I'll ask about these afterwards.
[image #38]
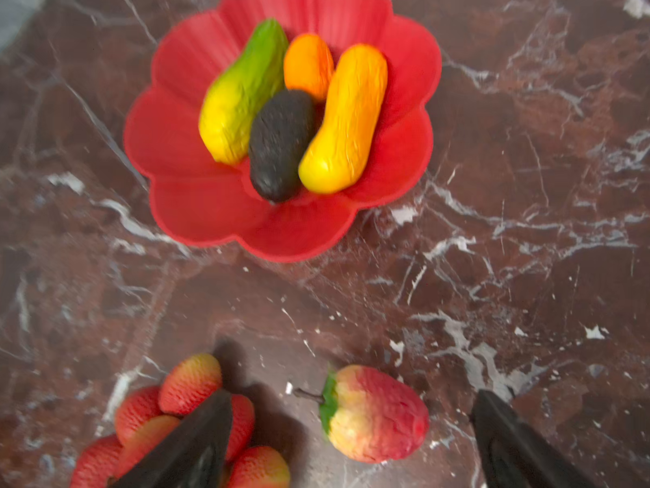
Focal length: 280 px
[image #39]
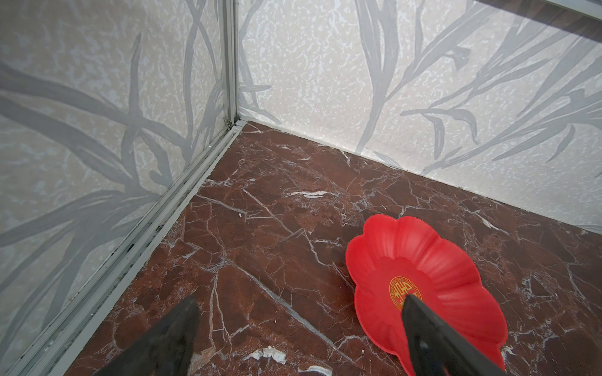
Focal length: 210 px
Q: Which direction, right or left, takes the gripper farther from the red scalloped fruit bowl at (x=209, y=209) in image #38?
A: right
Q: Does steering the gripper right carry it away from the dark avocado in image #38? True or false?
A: true
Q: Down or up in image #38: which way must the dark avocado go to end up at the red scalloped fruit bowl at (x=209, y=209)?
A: down
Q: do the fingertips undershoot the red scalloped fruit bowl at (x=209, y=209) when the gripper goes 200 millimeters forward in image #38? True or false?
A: false
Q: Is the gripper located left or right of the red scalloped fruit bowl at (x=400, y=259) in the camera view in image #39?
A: left
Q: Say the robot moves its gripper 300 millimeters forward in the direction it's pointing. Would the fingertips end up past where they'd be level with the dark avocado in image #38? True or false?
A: true
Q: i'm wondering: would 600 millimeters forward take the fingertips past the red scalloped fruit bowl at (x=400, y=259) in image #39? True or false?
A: true
